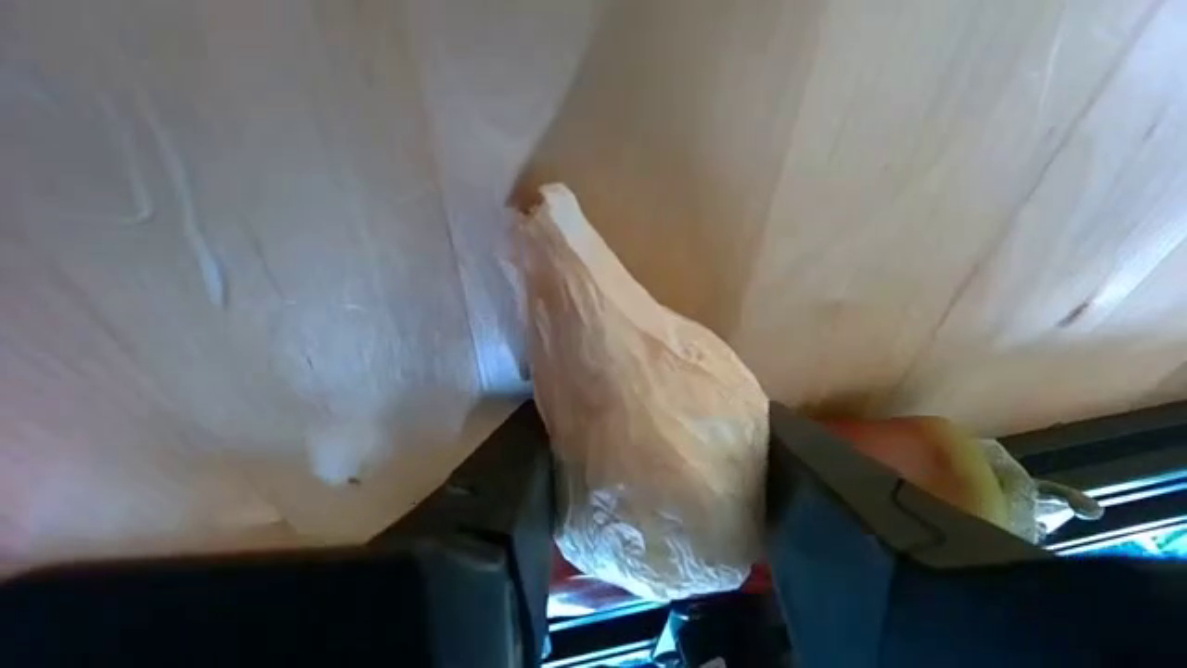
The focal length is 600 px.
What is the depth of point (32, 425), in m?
0.093
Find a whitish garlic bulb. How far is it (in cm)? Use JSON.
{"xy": [640, 436], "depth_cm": 8.4}
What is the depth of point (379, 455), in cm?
11.9
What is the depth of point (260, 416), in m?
0.103
